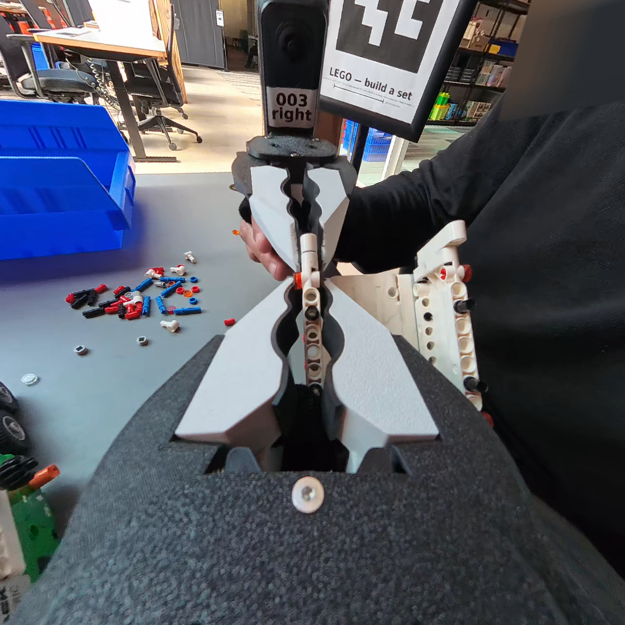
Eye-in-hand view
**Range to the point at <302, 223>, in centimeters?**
About 22.5 cm.

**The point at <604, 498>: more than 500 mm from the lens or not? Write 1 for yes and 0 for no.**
0

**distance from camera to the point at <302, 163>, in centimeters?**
About 20.0 cm.

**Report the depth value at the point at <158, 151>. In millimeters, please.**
About 2533 mm.

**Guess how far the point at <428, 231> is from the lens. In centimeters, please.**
About 36.5 cm.

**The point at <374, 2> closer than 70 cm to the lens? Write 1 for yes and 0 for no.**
1

